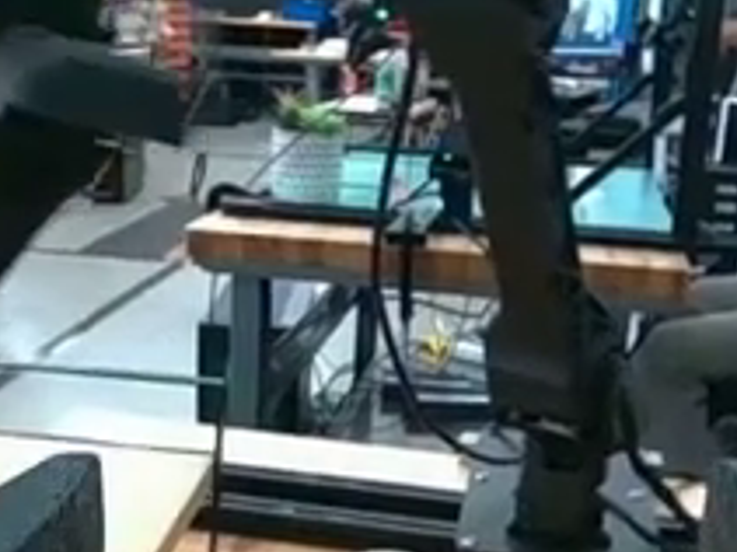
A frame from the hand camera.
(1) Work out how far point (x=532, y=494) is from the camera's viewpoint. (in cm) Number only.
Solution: 75.2
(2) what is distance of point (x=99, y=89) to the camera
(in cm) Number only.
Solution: 34.9
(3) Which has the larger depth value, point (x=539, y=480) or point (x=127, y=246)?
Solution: point (x=127, y=246)
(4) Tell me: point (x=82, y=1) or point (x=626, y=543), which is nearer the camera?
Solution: point (x=82, y=1)
